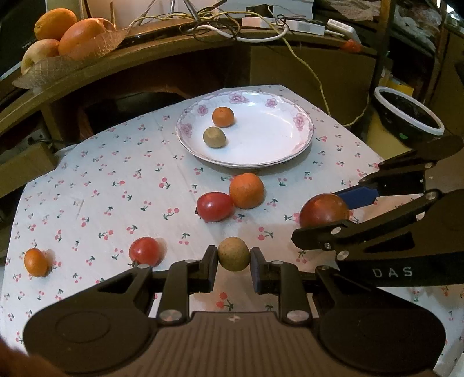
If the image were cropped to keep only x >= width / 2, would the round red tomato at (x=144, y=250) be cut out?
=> Yes
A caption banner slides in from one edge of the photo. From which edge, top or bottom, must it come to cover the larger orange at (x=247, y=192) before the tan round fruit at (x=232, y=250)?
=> Top
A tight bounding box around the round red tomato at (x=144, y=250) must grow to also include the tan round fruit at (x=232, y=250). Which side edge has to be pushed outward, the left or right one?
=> Right
